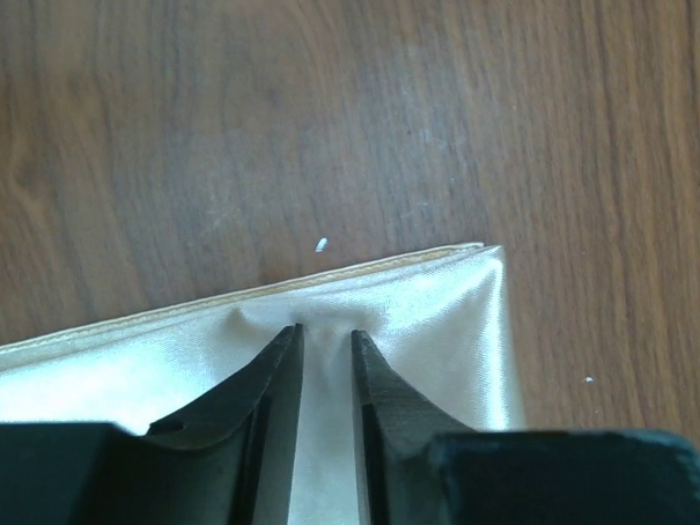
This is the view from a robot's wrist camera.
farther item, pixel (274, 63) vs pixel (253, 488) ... pixel (274, 63)
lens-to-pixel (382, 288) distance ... 0.16 metres
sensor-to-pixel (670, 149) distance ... 0.17 metres
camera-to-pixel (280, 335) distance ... 0.14 metres
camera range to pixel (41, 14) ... 0.14 metres
